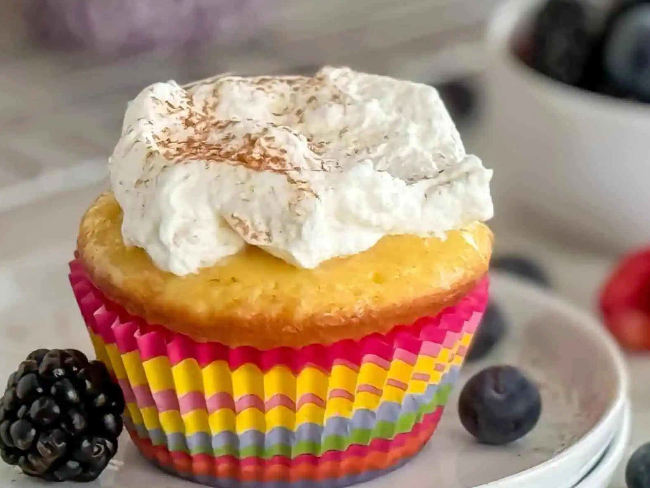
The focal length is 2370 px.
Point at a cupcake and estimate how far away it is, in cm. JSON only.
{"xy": [287, 276], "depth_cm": 36.0}
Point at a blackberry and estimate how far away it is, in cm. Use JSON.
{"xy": [58, 417], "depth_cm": 36.5}
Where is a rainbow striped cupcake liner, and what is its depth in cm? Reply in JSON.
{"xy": [280, 395], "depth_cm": 36.9}
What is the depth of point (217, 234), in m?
0.359
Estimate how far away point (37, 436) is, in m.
0.363
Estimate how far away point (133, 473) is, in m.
0.378
